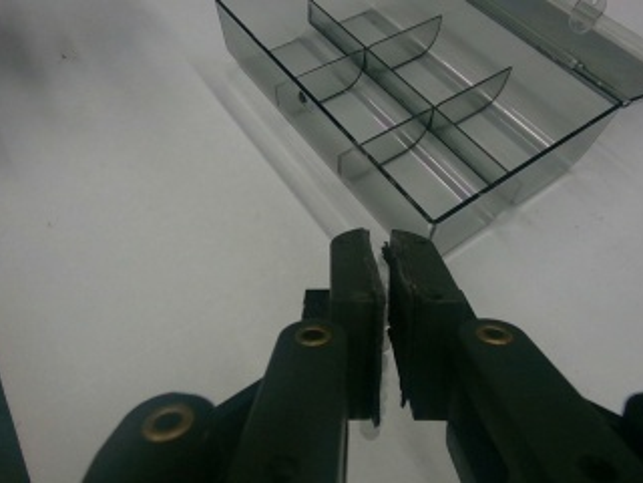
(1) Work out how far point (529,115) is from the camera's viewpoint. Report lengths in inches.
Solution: 10.0 inches
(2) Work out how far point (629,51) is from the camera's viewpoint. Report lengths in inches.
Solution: 11.4 inches
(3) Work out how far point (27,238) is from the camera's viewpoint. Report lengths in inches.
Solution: 8.5 inches
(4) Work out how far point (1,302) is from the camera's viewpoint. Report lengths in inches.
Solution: 7.8 inches
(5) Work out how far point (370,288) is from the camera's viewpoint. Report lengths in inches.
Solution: 3.3 inches
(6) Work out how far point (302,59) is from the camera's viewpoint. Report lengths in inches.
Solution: 11.1 inches
